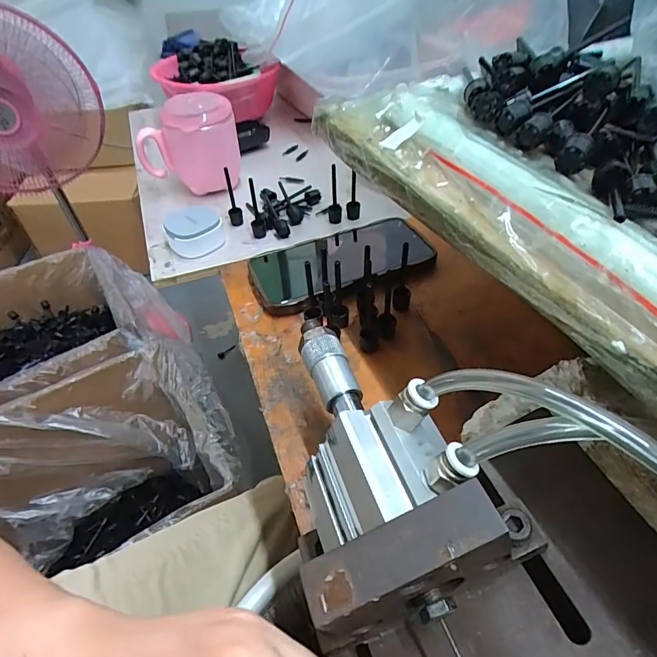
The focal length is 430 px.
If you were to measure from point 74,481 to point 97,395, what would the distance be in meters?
0.186

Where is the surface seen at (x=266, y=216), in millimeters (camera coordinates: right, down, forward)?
(-65, -118, 456)

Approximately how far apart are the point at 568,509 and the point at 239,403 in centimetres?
95.4

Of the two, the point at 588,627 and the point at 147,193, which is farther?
the point at 147,193

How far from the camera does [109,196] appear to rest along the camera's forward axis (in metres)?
1.290

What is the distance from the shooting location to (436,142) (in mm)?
235

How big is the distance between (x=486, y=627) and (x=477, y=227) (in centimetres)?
17.2

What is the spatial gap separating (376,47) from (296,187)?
0.745 ft

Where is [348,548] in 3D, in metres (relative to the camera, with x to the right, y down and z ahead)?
(0.007, 0.077, 0.151)

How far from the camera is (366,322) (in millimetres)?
343

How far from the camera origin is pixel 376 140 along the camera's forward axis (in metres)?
0.266

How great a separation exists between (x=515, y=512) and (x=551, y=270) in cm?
10.0

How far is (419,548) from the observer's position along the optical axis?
0.143 meters

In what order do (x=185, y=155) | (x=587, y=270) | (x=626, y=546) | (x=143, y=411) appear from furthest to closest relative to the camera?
(x=143, y=411) > (x=185, y=155) > (x=626, y=546) > (x=587, y=270)

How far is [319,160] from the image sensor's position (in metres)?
0.554

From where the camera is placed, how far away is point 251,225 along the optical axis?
458 mm

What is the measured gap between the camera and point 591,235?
16.4cm

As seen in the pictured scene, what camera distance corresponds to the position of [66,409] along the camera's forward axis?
2.236ft

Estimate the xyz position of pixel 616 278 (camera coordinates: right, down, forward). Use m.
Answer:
(0.101, -0.017, 0.153)

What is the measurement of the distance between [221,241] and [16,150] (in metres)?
0.652

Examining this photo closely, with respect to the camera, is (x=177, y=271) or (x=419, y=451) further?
(x=177, y=271)

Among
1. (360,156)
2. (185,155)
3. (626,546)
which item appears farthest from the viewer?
(185,155)

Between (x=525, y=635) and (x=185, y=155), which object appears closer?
(x=525, y=635)
